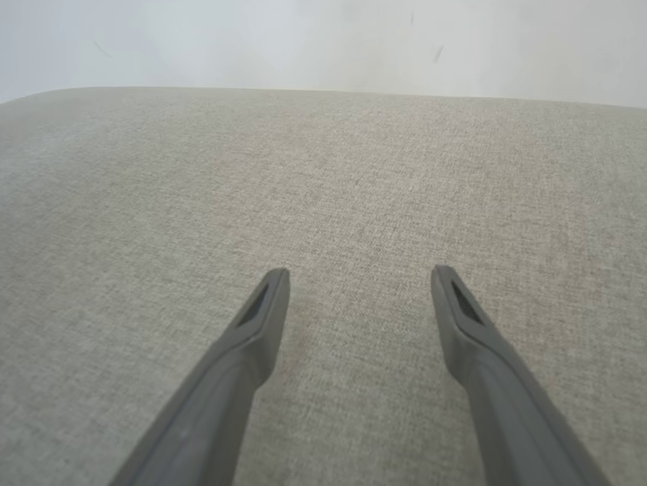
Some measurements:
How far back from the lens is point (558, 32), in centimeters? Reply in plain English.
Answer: The range from the camera to point (558, 32) is 34.4 cm.
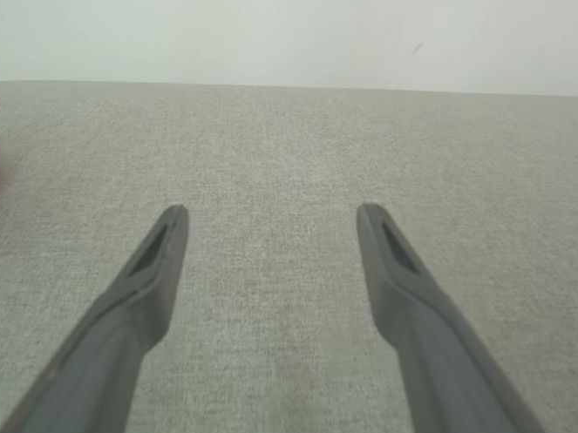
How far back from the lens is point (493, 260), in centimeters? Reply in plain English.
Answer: The range from the camera to point (493, 260) is 21.5 cm.
